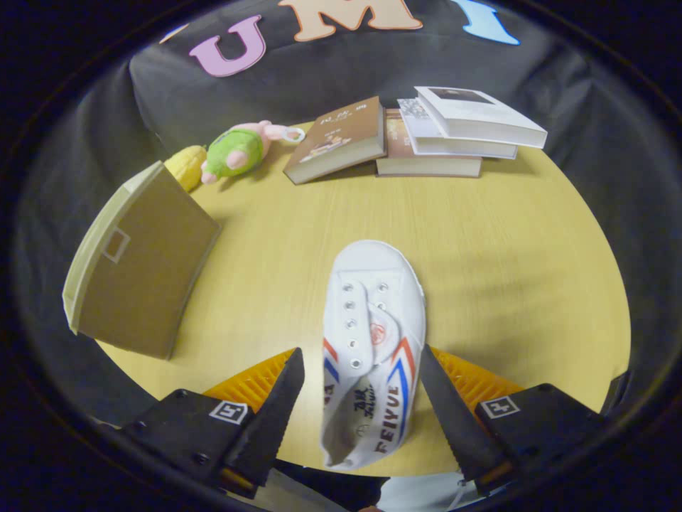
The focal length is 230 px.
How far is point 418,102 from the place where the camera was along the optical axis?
0.359 m

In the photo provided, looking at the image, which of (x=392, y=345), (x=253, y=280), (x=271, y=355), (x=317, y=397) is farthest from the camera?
(x=253, y=280)

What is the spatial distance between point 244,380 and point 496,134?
399mm

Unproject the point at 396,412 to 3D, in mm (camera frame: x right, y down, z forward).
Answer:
(36, 128, 126)

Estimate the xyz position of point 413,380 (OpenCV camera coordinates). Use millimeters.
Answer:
(51, 104, 142)

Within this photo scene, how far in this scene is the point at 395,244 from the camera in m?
0.267

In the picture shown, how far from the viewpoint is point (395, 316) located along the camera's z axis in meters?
0.174

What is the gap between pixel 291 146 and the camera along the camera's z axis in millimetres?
473

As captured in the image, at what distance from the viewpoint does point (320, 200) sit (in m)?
0.342

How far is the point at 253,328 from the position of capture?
0.258 m

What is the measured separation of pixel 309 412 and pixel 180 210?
13.60 inches

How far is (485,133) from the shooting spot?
0.231 metres

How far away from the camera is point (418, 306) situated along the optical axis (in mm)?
180

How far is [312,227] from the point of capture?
31.9 cm

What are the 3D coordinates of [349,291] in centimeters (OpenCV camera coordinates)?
(0.7, 3.4, 19.5)

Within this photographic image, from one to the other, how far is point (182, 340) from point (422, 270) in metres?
0.358

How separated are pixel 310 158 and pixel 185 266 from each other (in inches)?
10.53

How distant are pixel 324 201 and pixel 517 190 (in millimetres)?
291

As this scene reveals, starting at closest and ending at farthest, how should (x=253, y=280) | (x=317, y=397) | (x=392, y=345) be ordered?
(x=392, y=345), (x=317, y=397), (x=253, y=280)

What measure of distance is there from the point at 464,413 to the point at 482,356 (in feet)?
0.487

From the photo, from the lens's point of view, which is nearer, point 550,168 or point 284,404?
point 284,404

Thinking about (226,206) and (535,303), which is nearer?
(535,303)

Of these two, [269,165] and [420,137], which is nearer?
[420,137]
